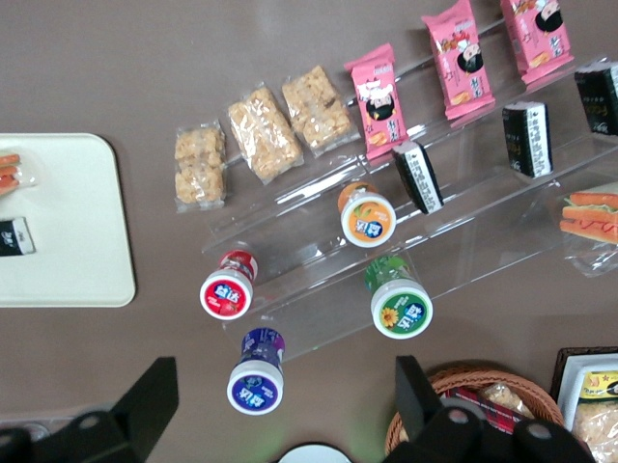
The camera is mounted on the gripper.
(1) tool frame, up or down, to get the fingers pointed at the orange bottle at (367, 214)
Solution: Up
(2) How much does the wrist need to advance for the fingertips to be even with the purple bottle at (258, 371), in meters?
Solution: 0.190 m
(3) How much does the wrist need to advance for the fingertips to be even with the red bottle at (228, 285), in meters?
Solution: 0.236 m
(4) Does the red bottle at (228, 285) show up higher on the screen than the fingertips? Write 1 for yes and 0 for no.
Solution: 1
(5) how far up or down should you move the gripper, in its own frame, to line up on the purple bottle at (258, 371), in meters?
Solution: 0.107 m down
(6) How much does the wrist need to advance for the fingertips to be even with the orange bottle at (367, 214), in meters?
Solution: 0.224 m
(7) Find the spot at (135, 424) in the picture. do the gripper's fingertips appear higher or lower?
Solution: Higher
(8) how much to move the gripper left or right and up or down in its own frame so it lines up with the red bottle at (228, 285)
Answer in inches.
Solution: 3.2 in left and 1.3 in down
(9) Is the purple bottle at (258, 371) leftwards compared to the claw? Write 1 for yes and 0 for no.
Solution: 1
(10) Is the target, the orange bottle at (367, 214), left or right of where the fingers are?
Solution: Right
